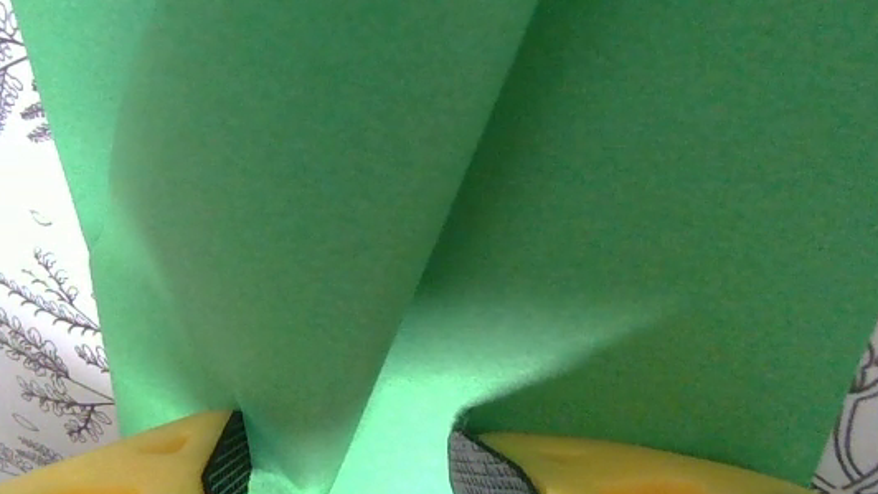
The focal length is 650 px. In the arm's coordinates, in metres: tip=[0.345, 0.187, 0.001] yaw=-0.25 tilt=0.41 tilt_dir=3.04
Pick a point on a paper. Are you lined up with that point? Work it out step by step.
Paper: pixel (362, 126)
Going straight down, the gripper lands at: (375, 434)
Gap right in the picture ≈ 0.000 m
Gap up in the picture ≈ 0.049 m
Picture right, in the arm's axes = (cos(yaw), sin(yaw)) = (cos(-0.25), sin(-0.25)) = (0.969, -0.247)
Picture up, in the arm's axes = (-sin(yaw), cos(yaw)) = (0.247, 0.969)
Move = gap right × picture right + gap up × picture up = 0.000 × (0.969, -0.247) + 0.049 × (0.247, 0.969) = (0.012, 0.047) m
Target = tip + move = (0.345, 0.187) + (0.012, 0.047) = (0.357, 0.234) m
Length of the move = √(0.012² + 0.047²) = 0.049 m
Lined up (within 0.02 m)? 0.049 ≥ 0.02, so no
